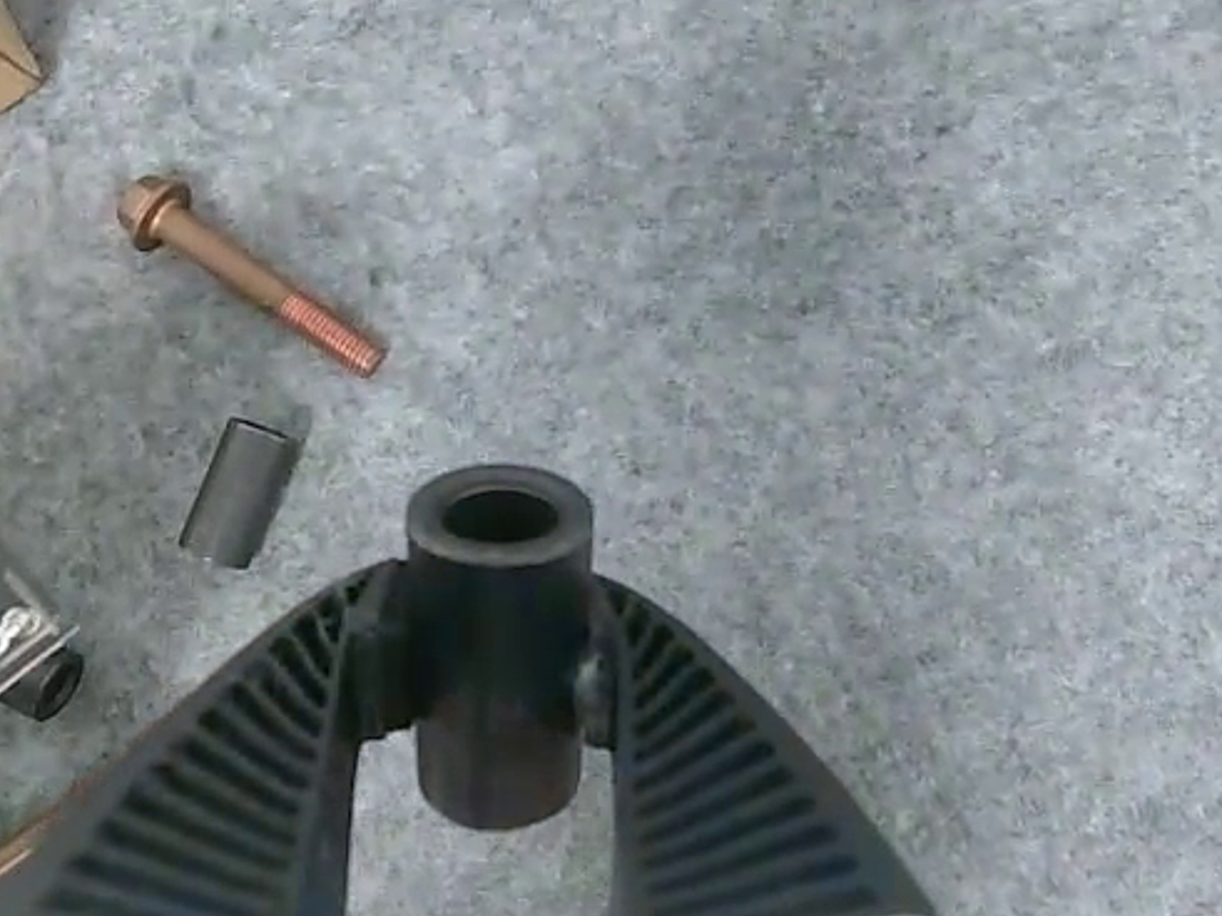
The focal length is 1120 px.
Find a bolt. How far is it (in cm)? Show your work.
Location: (153, 207)
Edges: (123, 194), (352, 326)
Size in the image = sqrt((352 - 123)^2 + (326 - 194)^2) = 264 px
Real size ≈ 6.5 cm
Depth = focal length * real size / size in the image = 1120 * 6.5 / 264 = 27.6 cm
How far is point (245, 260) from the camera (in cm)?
28.2
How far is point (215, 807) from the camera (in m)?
0.092
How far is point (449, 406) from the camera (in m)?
0.283
